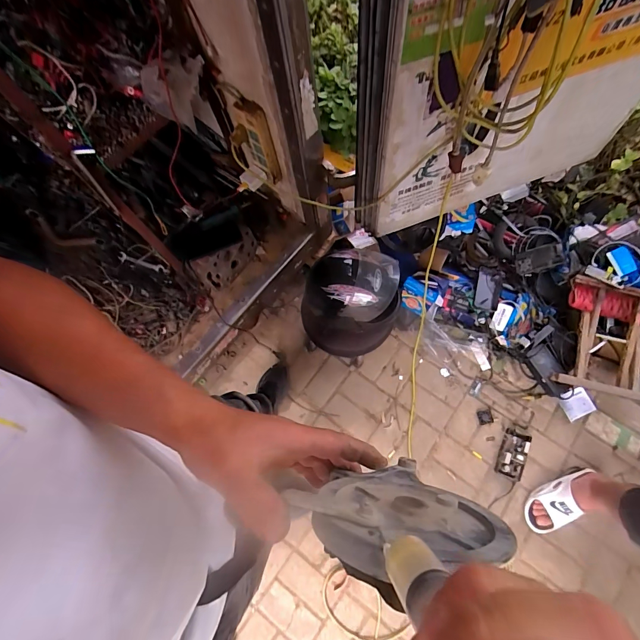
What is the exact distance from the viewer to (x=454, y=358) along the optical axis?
1.286 metres

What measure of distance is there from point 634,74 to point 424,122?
1.729 feet

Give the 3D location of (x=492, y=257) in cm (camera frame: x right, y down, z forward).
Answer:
(63.2, -22.2, 126.3)

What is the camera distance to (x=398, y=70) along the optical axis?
0.638m

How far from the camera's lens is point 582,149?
1023mm

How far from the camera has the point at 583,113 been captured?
2.865 feet

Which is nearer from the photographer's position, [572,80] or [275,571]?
[572,80]

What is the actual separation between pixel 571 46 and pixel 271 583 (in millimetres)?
1597

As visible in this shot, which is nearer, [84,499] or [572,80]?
[84,499]

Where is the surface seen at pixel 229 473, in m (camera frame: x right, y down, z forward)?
(-0.053, 0.093, 0.217)

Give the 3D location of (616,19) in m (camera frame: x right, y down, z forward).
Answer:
(0.564, -0.566, 0.655)

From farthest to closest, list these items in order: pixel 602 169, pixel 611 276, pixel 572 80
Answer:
pixel 602 169 > pixel 611 276 > pixel 572 80

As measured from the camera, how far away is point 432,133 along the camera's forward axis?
783 mm

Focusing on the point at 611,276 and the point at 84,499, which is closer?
the point at 84,499

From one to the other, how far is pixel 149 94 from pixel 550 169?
1.110 meters

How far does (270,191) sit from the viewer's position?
3.883 feet

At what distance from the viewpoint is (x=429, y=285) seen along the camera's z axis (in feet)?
4.202

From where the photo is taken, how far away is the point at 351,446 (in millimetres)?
266

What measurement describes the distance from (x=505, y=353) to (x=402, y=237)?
586mm

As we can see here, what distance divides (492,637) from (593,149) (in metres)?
1.397

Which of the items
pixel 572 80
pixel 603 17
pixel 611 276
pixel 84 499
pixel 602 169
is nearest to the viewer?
pixel 84 499

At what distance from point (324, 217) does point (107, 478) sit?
41.86 inches

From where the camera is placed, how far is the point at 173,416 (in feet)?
0.852
